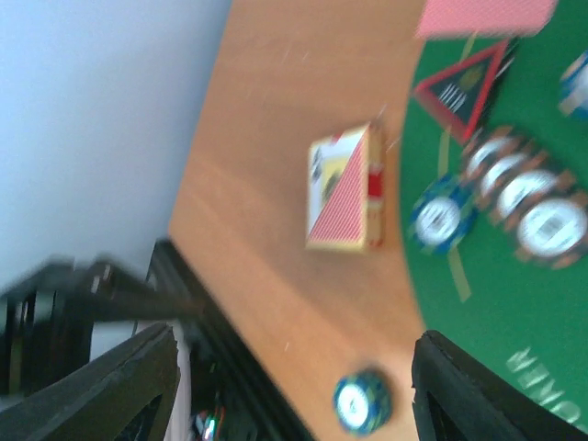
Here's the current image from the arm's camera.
The spot at pixel 215,25 has a depth from the camera of 55.6 cm.
The spot at pixel 313,308 has a depth from the camera of 32.7 cm.
For the spot at pixel 198,330 versus the spot at pixel 281,376, the deeper object is the spot at pixel 198,330.
Of the spot at pixel 525,231 and the spot at pixel 287,141, the lower depth value goes to the spot at pixel 525,231.
Straight-line distance, the spot at pixel 215,25 to the spot at pixel 84,374: 60.0 cm.
The Euclidean distance from the spot at pixel 525,231 to the spot at pixel 198,330 measures 40.5 cm.
